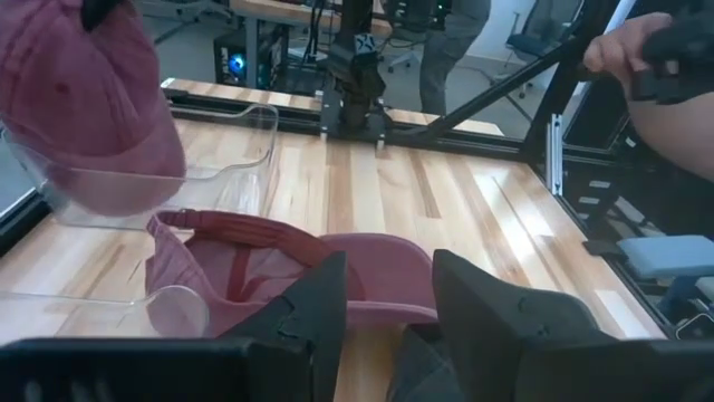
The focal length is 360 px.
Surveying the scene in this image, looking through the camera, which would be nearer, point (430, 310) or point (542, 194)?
point (430, 310)

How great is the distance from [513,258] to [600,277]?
0.393ft

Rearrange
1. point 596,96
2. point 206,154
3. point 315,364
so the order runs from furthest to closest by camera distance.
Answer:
point 596,96 > point 206,154 > point 315,364

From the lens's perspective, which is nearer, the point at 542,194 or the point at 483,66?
the point at 542,194

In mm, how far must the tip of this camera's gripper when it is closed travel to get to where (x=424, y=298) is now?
242

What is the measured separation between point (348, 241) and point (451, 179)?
12.08 inches

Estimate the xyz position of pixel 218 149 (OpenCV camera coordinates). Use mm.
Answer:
(-230, -91, 589)

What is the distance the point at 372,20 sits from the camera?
580 millimetres

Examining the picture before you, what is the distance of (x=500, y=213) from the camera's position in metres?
0.567

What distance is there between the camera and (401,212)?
528 millimetres

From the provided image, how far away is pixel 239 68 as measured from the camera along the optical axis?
2.376m

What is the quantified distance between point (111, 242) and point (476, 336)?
0.437 m

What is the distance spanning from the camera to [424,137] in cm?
70.1

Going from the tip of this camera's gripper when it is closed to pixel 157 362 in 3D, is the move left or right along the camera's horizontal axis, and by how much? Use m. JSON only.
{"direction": "left", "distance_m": 0.030}

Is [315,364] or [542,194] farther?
[542,194]

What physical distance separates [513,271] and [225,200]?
367 millimetres

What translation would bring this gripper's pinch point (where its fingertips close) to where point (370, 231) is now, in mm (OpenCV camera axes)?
(6, 17, 374)

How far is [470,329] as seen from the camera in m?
0.080

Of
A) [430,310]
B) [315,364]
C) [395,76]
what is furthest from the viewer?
[395,76]

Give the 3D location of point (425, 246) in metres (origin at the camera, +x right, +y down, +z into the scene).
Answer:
(0.087, 0.055, 0.476)

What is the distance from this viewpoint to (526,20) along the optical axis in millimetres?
4070

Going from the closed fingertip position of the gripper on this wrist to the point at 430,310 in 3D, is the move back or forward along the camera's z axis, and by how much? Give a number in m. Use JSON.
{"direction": "forward", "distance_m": 0.154}

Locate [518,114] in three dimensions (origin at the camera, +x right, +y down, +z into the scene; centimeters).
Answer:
(158.0, -89.5, 357.6)

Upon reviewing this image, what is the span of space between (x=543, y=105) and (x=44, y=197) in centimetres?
76.1

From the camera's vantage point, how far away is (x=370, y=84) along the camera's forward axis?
0.617 metres

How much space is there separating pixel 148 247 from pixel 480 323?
413 mm

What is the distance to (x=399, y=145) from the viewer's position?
27.70 inches
